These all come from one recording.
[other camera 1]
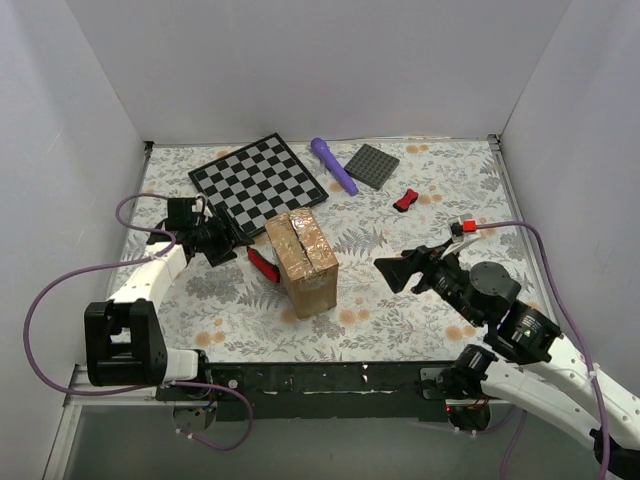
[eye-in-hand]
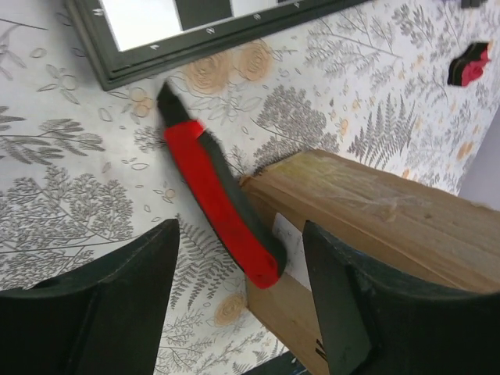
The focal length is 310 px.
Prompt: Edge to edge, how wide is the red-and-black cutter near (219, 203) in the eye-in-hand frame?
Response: 2.9 cm.

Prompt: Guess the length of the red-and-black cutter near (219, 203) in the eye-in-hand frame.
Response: 15.0 cm.

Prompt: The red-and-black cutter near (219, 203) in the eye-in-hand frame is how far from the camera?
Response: 20.1 cm.

